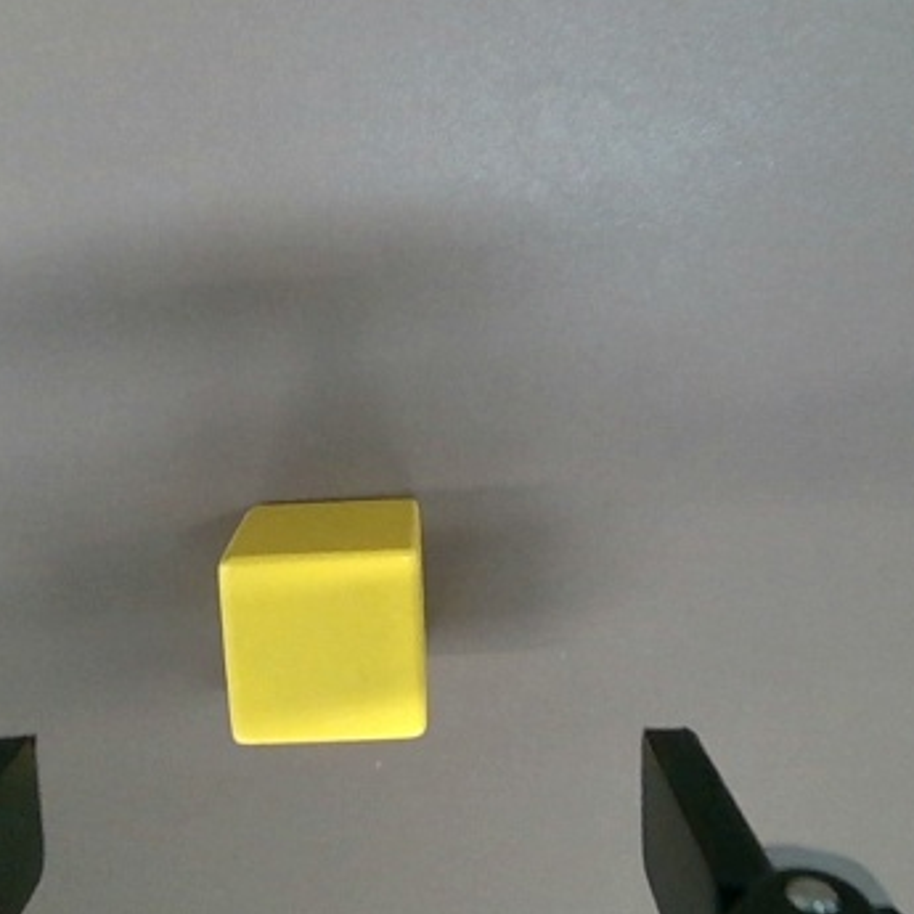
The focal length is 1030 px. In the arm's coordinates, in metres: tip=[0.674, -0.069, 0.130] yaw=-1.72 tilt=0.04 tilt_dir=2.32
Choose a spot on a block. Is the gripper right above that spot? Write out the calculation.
Block: at (327, 621)
Where the gripper would land: (369, 569)
Offset right in the image ≈ -0.011 m
Offset up in the image ≈ -0.013 m
Image right, in the arm's axes = (cos(yaw), sin(yaw)) = (cos(-1.72), sin(-1.72)) = (-0.149, -0.989)
Image up, in the arm's axes = (-sin(yaw), cos(yaw)) = (0.989, -0.149)
Move = offset right × image right + offset up × image up = -0.011 × (-0.149, -0.989) + (-0.013) × (0.989, -0.149) = (-0.011, 0.013) m
Target = tip + move = (0.674, -0.069) + (-0.011, 0.013) = (0.663, -0.056) m
Length of the move = √((-0.011)² + 0.013²) = 0.017 m
Lined up (within 0.02 m)? 0.017 < 0.02, so yes
